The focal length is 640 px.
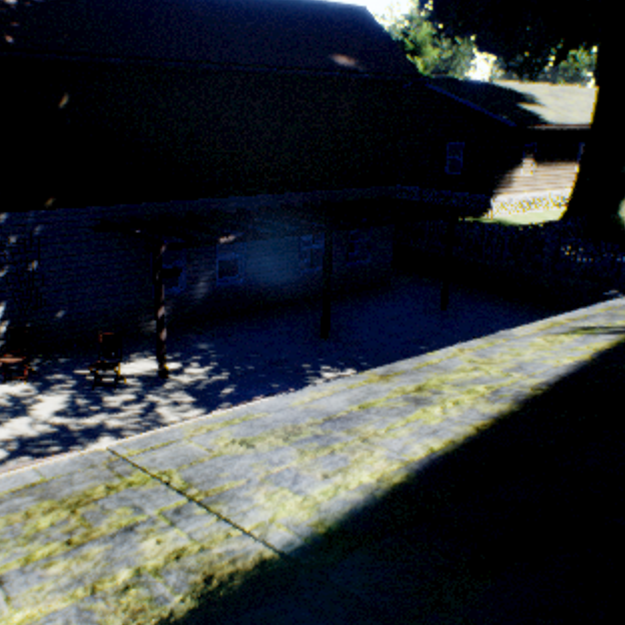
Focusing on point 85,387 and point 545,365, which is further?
point 85,387

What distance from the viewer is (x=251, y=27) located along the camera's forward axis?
18.4 meters

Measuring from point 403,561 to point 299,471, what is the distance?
2.82ft

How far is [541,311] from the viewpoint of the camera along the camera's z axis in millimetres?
20351

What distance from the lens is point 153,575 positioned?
6.46 feet

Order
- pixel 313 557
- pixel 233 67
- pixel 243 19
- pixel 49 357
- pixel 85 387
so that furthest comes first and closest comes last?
pixel 243 19, pixel 233 67, pixel 49 357, pixel 85 387, pixel 313 557

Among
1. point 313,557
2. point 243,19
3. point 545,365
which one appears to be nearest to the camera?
point 313,557

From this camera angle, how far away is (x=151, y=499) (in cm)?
256

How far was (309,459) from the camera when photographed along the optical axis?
9.36 ft

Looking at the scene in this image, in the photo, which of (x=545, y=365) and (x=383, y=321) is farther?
(x=383, y=321)

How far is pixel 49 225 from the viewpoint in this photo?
15061 mm

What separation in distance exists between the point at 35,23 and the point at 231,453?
1462 centimetres

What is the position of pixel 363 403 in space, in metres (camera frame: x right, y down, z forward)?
(0.28, 0.53, 3.65)

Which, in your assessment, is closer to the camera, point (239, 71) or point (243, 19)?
point (239, 71)

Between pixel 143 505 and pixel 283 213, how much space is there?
51.5 ft

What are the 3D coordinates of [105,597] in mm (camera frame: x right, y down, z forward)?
(-625, 859, 1867)

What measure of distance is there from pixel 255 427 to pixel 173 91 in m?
14.6

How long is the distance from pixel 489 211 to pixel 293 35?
16.8m

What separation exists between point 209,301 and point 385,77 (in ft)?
28.8

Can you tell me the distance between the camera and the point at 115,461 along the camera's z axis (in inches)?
120

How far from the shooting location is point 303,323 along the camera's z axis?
1854 centimetres

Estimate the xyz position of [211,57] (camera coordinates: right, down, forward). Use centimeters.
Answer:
(-263, -651, 1656)

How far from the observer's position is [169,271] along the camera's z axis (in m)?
24.4
